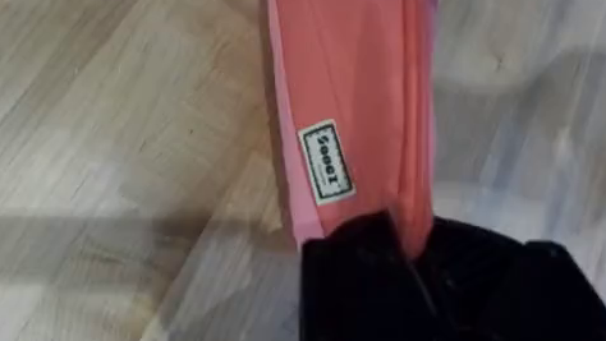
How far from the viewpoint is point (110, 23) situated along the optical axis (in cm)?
23.9

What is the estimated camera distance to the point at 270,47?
0.269m

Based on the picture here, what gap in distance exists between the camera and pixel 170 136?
0.780 feet

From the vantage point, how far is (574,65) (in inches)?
14.15

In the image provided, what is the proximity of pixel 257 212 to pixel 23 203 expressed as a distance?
0.110 meters

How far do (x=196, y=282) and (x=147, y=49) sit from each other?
0.123 metres

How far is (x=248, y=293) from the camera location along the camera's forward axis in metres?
0.235

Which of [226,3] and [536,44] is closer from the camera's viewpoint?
[226,3]

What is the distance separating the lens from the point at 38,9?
8.97 inches

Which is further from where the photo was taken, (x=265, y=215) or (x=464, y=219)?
(x=464, y=219)

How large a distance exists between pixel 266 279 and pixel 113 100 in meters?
0.119

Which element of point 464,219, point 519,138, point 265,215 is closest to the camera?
point 265,215

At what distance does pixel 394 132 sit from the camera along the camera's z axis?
190 millimetres

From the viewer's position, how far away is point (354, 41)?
205mm

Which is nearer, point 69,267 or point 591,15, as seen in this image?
point 69,267

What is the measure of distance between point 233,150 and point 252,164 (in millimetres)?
13

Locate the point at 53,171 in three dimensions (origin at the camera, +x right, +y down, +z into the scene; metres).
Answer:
(-0.117, 0.001, 0.215)

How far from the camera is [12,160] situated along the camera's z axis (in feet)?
0.687

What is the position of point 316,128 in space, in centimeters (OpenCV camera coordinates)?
(0.6, -2.0, 21.8)

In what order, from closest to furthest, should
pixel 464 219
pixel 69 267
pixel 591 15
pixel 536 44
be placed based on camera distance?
1. pixel 69 267
2. pixel 464 219
3. pixel 536 44
4. pixel 591 15

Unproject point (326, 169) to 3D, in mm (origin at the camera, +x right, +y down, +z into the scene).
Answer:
(11, -1, 217)

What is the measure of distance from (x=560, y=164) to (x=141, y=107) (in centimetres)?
28.2

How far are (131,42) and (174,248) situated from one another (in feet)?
0.356
